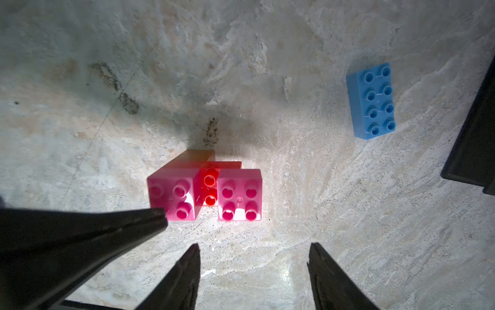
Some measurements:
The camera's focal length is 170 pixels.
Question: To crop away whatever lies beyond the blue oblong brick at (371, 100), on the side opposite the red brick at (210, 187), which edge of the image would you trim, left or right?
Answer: Right

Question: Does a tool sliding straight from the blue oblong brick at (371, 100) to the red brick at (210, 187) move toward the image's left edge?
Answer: Yes

